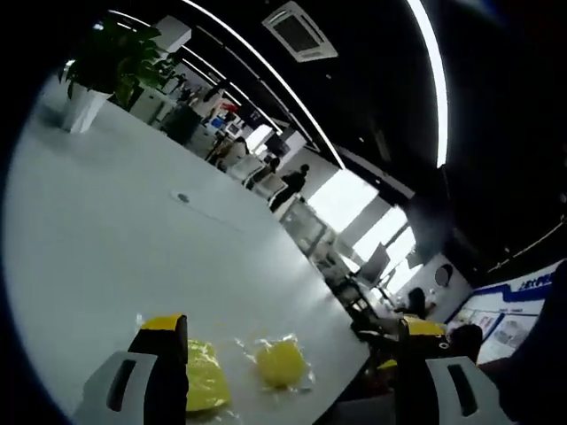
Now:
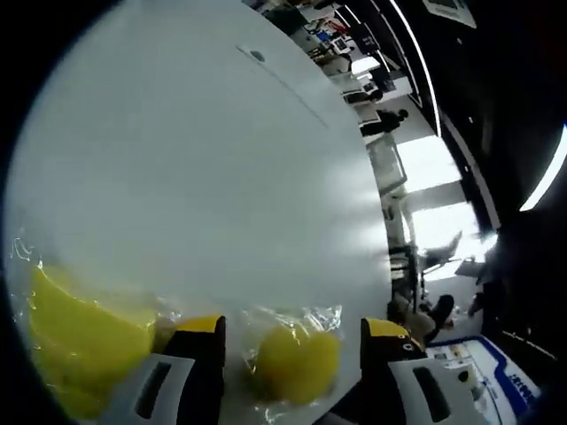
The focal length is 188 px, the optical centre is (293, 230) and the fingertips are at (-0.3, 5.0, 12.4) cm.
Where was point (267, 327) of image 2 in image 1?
[256, 347]
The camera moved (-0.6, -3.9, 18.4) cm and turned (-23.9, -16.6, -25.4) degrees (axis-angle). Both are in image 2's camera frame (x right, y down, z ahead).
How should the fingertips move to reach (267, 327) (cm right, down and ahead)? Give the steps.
Same point in image 1: (256, 347)
Lens distortion: too large to triangulate
Depth by eye: about 14.9 cm
Right of the camera: about -2.3 cm
Down from the camera: about 8.5 cm
Offset = (right, down, depth) - fingertips = (-2.3, 8.5, 14.9) - (-0.3, 5.0, 12.4) = (-2.0, 3.5, 2.5) cm
Between the fingers? no
